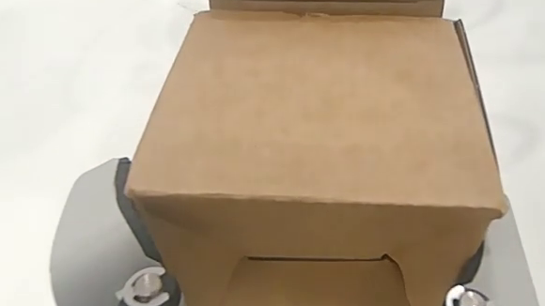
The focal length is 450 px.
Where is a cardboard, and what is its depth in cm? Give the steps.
Position in the image: (313, 181)
Edges: (136, 152), (494, 158)
Size in pixels = sqrt((494 - 136)^2 + (158 - 152)^2) = 358 px
Physical size: about 7.9 cm
Depth = focal length * physical size / size in pixels = 450 * 7.9 / 358 = 9.9 cm
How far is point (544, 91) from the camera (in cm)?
24.2
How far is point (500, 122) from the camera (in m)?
0.228
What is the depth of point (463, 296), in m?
0.086
